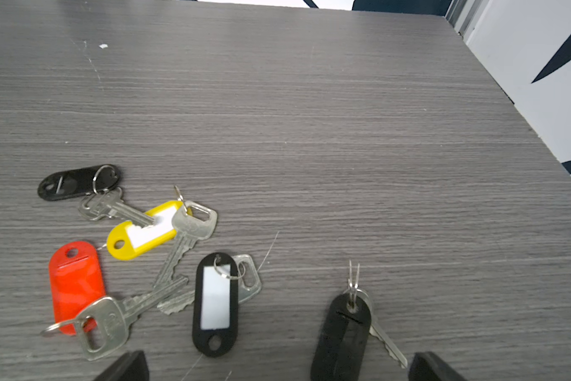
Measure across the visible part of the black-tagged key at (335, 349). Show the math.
True span ≈ 4.2 cm
Endpoints: (311, 364), (379, 323)
Span in the image = √((379 − 311)² + (364 − 323)²) = 79 px
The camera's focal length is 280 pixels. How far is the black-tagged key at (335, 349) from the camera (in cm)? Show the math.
Depth = focal length × true span ÷ span in the image = 280 × 4.2 ÷ 79 = 14.9 cm
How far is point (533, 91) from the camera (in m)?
0.319
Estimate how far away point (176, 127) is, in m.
0.226
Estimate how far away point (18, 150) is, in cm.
20.2
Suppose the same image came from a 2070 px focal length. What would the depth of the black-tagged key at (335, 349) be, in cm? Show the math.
Depth = focal length × true span ÷ span in the image = 2070 × 4.2 ÷ 79 = 110.1 cm
